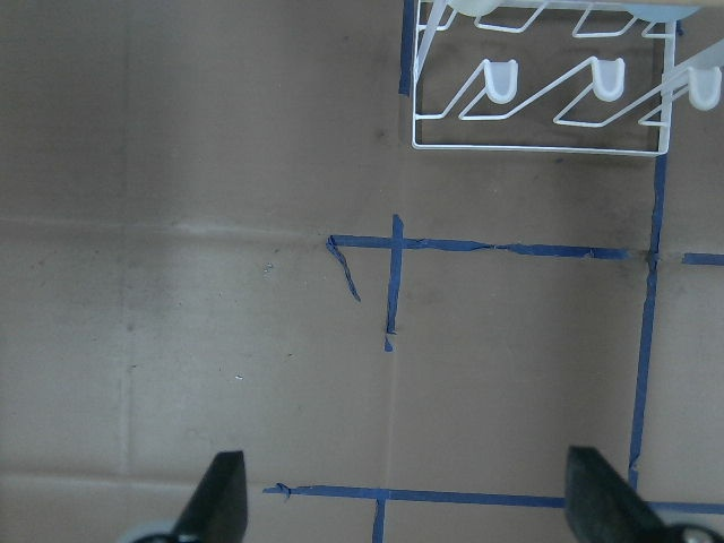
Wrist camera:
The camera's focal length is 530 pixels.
What is the distance between the rack at (543, 113) and point (436, 199), measured point to point?
1: 9.7 in
2: 2.4 in
3: 19.4 in
4: 4.9 in

4

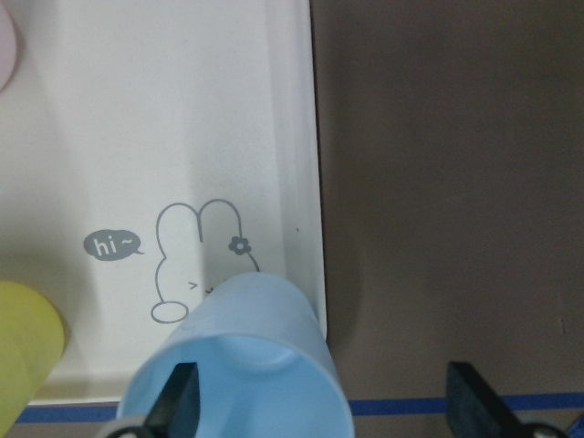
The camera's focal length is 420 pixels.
What is the distance between point (537, 338) and the cream tray at (138, 138), measured point to point?
1: 8.9 in
2: 15.6 in
3: 5.1 in
4: 27.3 in

1

